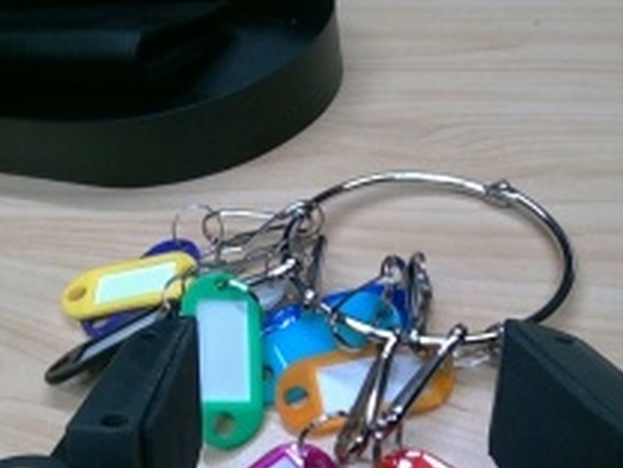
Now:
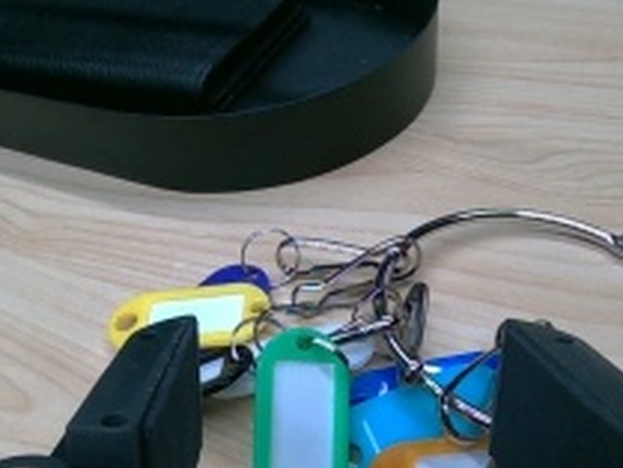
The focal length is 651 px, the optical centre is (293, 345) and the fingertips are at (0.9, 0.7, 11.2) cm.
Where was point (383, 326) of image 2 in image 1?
[287, 269]
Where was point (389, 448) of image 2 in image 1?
[294, 364]
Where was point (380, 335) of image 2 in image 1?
[286, 279]
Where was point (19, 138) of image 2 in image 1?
out of view
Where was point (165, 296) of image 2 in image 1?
[109, 270]
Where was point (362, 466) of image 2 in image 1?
[273, 381]
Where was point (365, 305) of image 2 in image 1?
[275, 257]
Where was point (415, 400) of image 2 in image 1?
[314, 324]
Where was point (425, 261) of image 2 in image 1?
[329, 221]
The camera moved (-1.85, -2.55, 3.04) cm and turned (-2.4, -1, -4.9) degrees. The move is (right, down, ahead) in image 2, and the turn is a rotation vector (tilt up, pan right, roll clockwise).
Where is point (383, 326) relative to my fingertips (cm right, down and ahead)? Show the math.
Match in image 1: (287, 269)
Lens distortion: small
With the camera's turn undone = (287, 269) rotated by (2.4, 1, 4.9) degrees = (306, 241)
Parallax in y = 241 - 326 = -85 px
Pixels from centre = 241 - 345 = -104 px
Depth = (focal length × move down - pixels from centre × move ahead) / parallax = (651 × (-2.55) - (-104) × 3.04) / (-85) = (-1660.05 - (-316.16)) / (-85) = -1343.89 / (-85) = 15.8 cm
Right of the camera = (x - centre x) × depth / focal length = (383 - 293) × 15.8 / 651 = 2.2 cm
Down from the camera = (y - centre y) × depth / focal length = (326 - 345) × 15.8 / 651 = -0.5 cm
From the fingertips = (right, down, depth) - fingertips = (2.2, -0.5, 15.8) - (0.9, 0.7, 11.2) = (1.3, -1.2, 4.6) cm
Would closing now pinch that exact spot? no
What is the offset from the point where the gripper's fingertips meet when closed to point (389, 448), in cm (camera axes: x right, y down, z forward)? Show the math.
Match in image 1: (294, 364)
Lens distortion: small
With the camera's turn undone = (294, 364) rotated by (2.4, 1, 4.9) degrees = (305, 337)
Parallax in y = 337 - 448 = -111 px
Pixels from centre = 337 - 345 = -8 px
Depth = (focal length × move down - pixels from centre × move ahead) / parallax = (651 × (-2.55) - (-8) × 3.04) / (-111) = (-1660.05 - (-24.32)) / (-111) = -1635.73 / (-111) = 14.7 cm
Right of the camera = (x - centre x) × depth / focal length = (389 - 293) × 14.7 / 651 = 2.2 cm
Down from the camera = (y - centre y) × depth / focal length = (448 - 345) × 14.7 / 651 = 2.3 cm
From the fingertips = (right, down, depth) - fingertips = (2.2, 2.3, 14.7) - (0.9, 0.7, 11.2) = (1.3, 1.6, 3.5) cm
Would closing now pinch that exact spot? no
